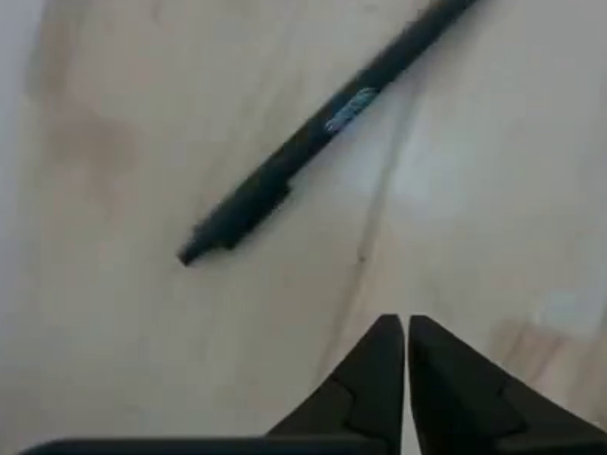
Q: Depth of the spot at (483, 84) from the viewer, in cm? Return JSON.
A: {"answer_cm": 17.0}
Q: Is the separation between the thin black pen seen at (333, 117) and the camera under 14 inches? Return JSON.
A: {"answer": true}
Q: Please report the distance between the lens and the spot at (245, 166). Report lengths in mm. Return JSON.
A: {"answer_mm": 169}
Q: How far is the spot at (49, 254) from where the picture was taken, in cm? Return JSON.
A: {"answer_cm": 16.8}
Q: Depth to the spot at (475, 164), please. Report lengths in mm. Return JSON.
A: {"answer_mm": 172}
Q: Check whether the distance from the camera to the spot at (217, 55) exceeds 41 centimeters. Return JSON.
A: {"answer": false}
